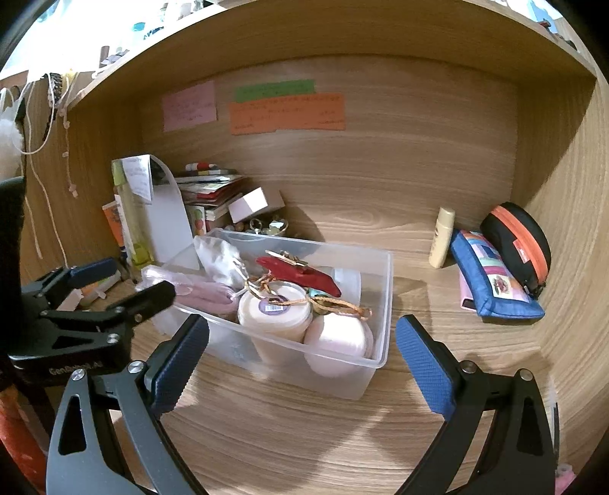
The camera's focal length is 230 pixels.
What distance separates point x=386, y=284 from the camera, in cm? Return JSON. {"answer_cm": 22.2}
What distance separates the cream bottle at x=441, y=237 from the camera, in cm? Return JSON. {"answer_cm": 32.4}
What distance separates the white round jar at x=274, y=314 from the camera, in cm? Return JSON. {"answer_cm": 19.9}
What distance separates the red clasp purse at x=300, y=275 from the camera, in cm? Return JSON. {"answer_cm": 20.2}
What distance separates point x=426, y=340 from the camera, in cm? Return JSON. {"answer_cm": 8.2}
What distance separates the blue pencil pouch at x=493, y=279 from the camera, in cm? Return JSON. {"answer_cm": 21.7}
